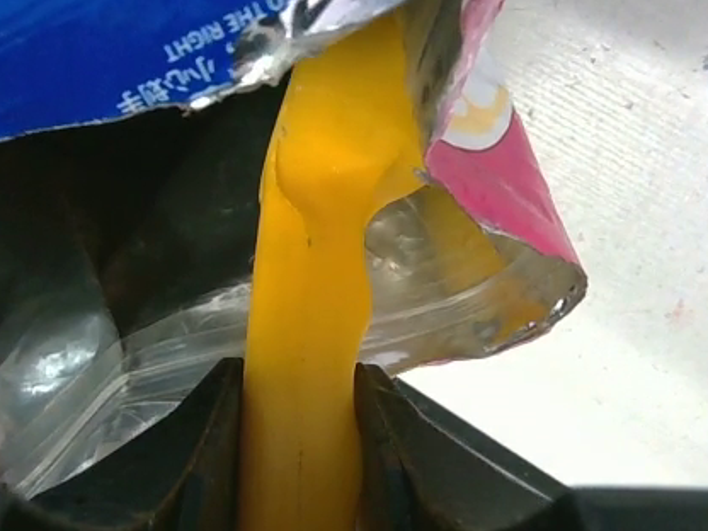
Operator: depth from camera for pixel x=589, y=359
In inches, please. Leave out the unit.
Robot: 13.3
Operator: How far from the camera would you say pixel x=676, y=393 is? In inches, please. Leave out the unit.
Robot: 12.8
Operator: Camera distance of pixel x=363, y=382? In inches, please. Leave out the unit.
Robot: 4.9
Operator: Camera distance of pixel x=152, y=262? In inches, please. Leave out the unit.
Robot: 6.7
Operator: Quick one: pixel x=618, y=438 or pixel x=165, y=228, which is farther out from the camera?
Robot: pixel x=618, y=438
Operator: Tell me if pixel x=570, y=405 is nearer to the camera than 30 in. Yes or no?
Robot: yes
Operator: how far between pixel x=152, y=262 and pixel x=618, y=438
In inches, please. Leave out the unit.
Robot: 10.9
